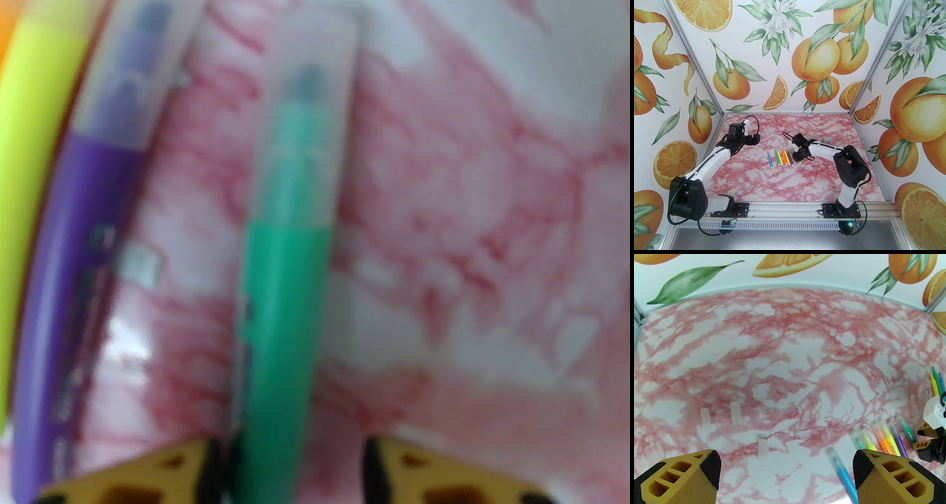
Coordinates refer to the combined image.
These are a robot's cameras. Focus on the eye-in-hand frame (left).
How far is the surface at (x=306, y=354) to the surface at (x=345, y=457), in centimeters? 3.5 centimeters
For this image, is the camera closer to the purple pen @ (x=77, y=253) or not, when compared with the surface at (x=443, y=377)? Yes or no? yes
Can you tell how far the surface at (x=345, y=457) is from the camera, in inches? 4.0 inches
